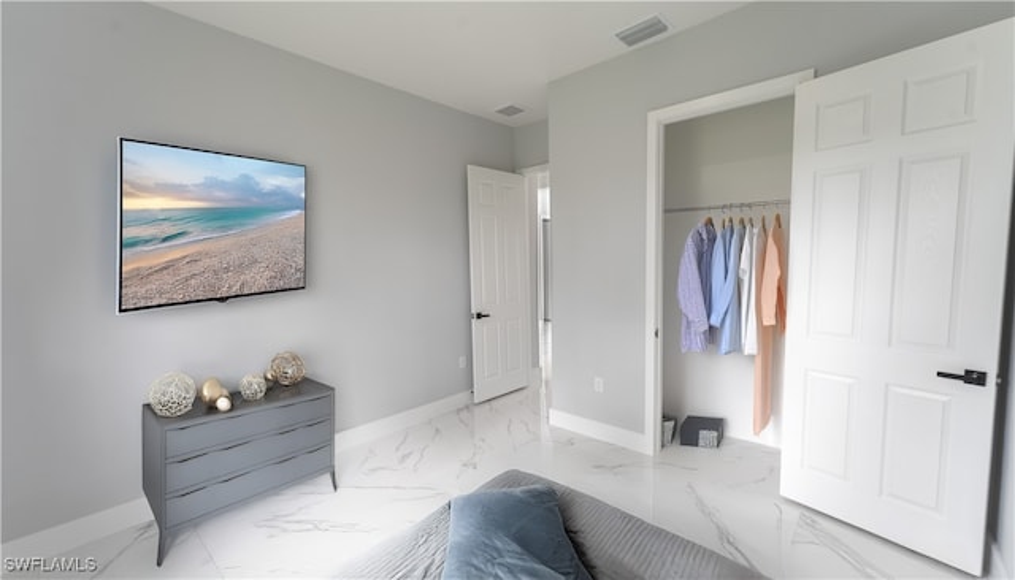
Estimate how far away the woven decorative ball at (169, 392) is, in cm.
207.6
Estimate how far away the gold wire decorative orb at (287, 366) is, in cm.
260.9
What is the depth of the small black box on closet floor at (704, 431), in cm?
310.9
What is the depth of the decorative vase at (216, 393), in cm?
222.9
